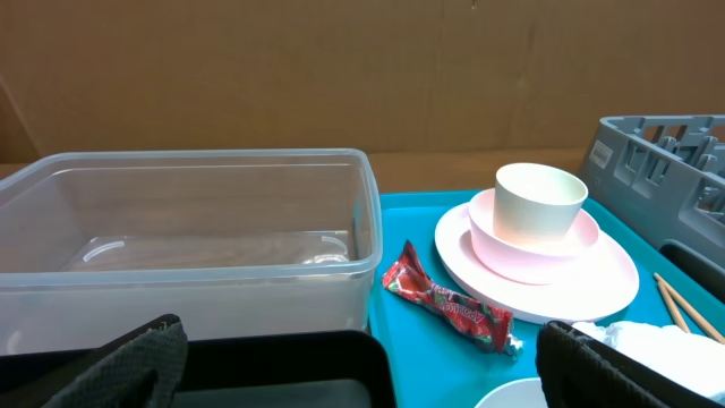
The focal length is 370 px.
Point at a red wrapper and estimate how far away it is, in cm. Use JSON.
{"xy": [479, 321], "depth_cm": 27.2}
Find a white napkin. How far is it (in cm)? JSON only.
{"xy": [683, 355], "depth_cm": 23.9}
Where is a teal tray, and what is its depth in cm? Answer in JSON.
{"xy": [446, 374], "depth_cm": 26.5}
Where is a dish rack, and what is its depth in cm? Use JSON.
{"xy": [653, 166], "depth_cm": 39.2}
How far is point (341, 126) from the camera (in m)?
0.594
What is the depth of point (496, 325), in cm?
26.2
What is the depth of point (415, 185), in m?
0.522
